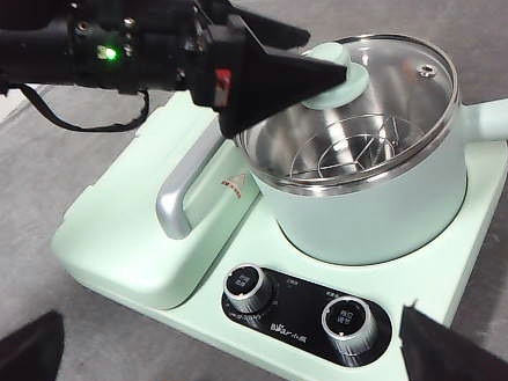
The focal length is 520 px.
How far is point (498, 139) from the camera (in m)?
0.355
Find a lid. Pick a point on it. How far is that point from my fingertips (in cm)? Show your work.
Where the fingertips would meet: at (235, 326), depth ≈ 12.3 cm
Lid: at (316, 161), depth ≈ 39.2 cm
Forward = object depth - fingertip depth = 39.2 - 12.3 = 26.9 cm
Right of the fingertips ≈ 6.3 cm
Down from the fingertips ≈ -5.9 cm
Distance = √(forward² + right² + down²) = √(26.9² + 6.3² + (-5.9)²) = 28.3 cm
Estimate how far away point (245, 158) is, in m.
0.377
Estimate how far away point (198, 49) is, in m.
0.302
